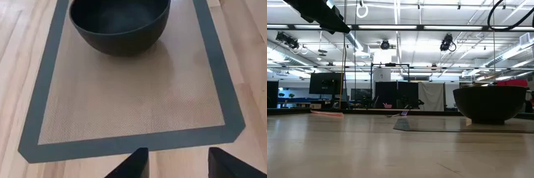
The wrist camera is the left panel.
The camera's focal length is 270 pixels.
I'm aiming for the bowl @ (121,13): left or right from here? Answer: Left, that's it.
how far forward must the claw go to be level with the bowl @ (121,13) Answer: Roughly 39 centimeters.
